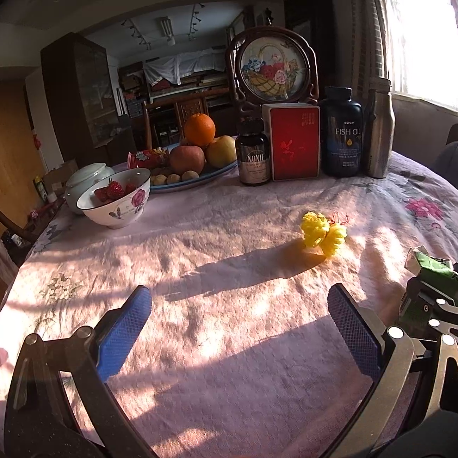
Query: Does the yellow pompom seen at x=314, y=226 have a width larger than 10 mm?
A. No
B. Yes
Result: B. Yes
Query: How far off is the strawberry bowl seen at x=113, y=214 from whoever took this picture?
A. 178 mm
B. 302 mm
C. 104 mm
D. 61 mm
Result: B. 302 mm
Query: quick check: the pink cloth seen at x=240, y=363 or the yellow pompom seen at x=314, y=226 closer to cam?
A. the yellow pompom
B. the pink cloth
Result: B. the pink cloth
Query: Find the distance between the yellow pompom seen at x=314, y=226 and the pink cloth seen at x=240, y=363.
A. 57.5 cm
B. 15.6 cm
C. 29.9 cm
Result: B. 15.6 cm
